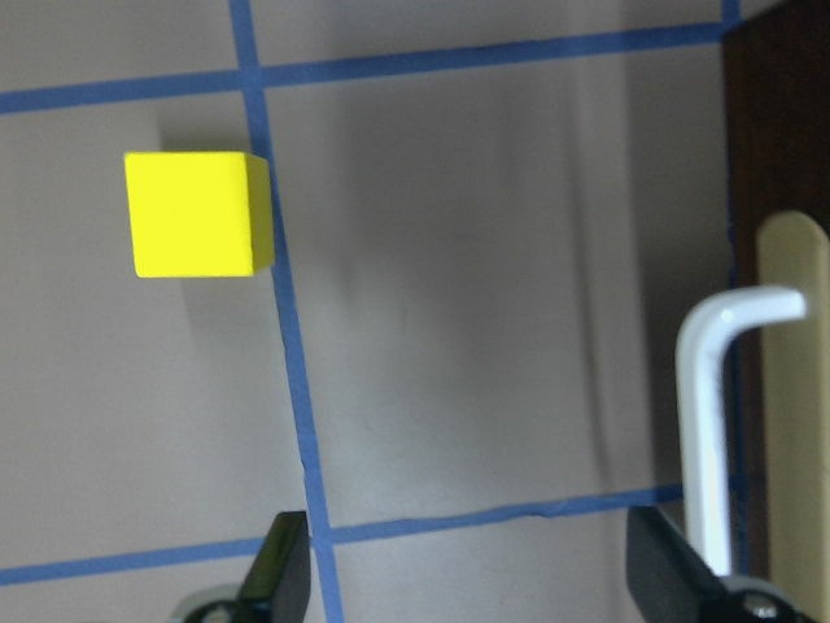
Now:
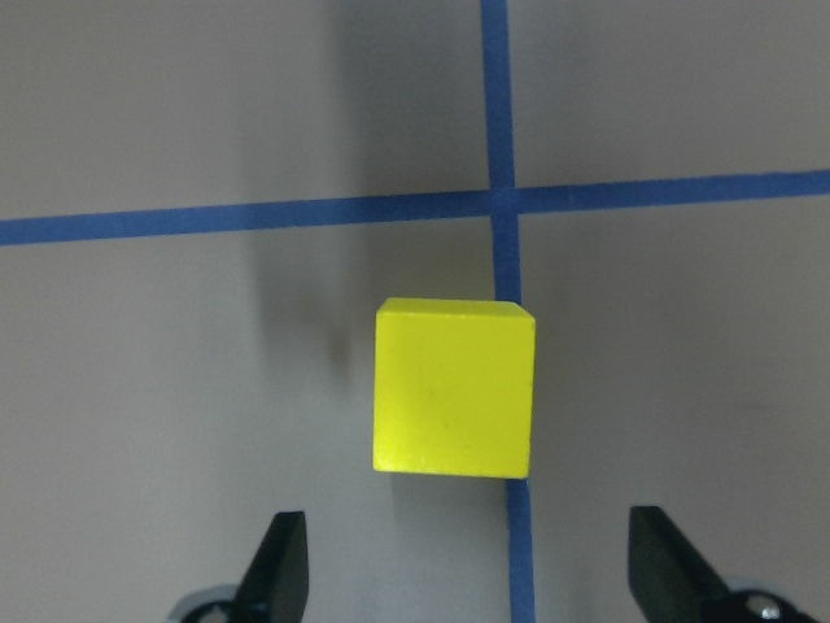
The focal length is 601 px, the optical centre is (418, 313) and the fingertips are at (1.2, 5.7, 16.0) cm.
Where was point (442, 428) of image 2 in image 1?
[182, 241]
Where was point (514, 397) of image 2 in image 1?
[232, 214]
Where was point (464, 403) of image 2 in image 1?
[196, 220]
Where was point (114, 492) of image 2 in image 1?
out of view
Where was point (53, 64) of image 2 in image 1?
out of view
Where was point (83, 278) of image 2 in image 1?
out of view
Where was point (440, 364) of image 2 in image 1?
[174, 192]
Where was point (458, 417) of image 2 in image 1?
[193, 232]
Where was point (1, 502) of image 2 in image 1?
out of view
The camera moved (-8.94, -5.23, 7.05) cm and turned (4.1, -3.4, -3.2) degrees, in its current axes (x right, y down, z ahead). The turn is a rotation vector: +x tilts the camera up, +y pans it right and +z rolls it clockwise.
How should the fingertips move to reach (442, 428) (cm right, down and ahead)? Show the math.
Same point in image 1: (182, 241)
Lens distortion: small
With the camera's turn undone = (182, 241) rotated by (-4.1, 3.4, 3.2) degrees = (227, 274)
Parallax in x = 227 - 442 = -215 px
Pixels from centre = 227 - 418 = -191 px
Depth = (focal length * move right - pixels from centre * move ahead) / parallax = (601 * (-8.94) - (-191) * 7.05) / (-215) = (-5372.94 - (-1346.55)) / (-215) = -4026.39 / (-215) = 18.7 cm
Right of the camera = (x - centre x) * depth / focal length = (442 - 418) * 18.7 / 601 = 0.7 cm
Down from the camera = (y - centre y) * depth / focal length = (428 - 313) * 18.7 / 601 = 3.6 cm
Offset = (right, down, depth) - fingertips = (0.7, 3.6, 18.7) - (1.2, 5.7, 16.0) = (-0.5, -2.1, 2.7) cm
Between the fingers? no
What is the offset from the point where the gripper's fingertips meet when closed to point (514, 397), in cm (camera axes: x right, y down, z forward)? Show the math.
Same point in image 1: (232, 214)
Lens distortion: small
With the camera's turn undone = (232, 214) rotated by (-4.1, 3.4, 3.2) degrees = (276, 250)
Parallax in x = 276 - 514 = -238 px
Pixels from centre = 276 - 418 = -142 px
Depth = (focal length * move right - pixels from centre * move ahead) / parallax = (601 * (-8.94) - (-142) * 7.05) / (-238) = (-5372.94 - (-1001.1)) / (-238) = -4371.84 / (-238) = 18.4 cm
Right of the camera = (x - centre x) * depth / focal length = (514 - 418) * 18.4 / 601 = 2.9 cm
Down from the camera = (y - centre y) * depth / focal length = (397 - 313) * 18.4 / 601 = 2.6 cm
Offset = (right, down, depth) - fingertips = (2.9, 2.6, 18.4) - (1.2, 5.7, 16.0) = (1.7, -3.1, 2.4) cm
Between the fingers? no
